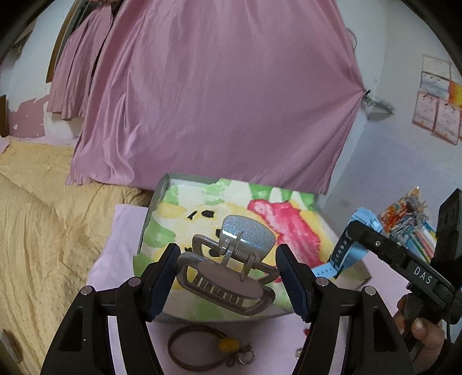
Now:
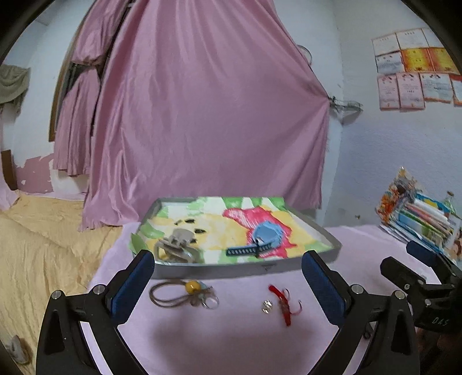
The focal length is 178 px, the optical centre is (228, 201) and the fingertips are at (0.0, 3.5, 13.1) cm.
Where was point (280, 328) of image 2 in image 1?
out of view
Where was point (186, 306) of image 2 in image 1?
[220, 367]
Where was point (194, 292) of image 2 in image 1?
[232, 353]
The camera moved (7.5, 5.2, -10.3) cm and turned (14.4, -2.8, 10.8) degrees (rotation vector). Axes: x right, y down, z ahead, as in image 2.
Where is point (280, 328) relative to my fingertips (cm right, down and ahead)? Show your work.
In image 1: out of view, so can't triangulate
Estimated depth ≈ 15.6 cm
Right of the camera ≈ 5.9 cm
Down from the camera ≈ 14.2 cm
From the fingertips = (right, down, depth) − fingertips = (5.9, 14.2, 15.6) − (0.0, 3.5, 13.1) = (5.9, 10.7, 2.5) cm
Would the fingertips close on that exact spot? no
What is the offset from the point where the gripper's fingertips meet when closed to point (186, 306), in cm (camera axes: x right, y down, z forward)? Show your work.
In image 1: (220, 367)
Lens distortion: too large to triangulate
Estimated depth ≈ 17.7 cm
Right of the camera ≈ -4.9 cm
Down from the camera ≈ 12.2 cm
From the fingertips = (right, down, depth) − fingertips = (-4.9, 12.2, 17.7) − (0.0, 3.5, 13.1) = (-4.9, 8.7, 4.6) cm
Would the fingertips close on that exact spot? no
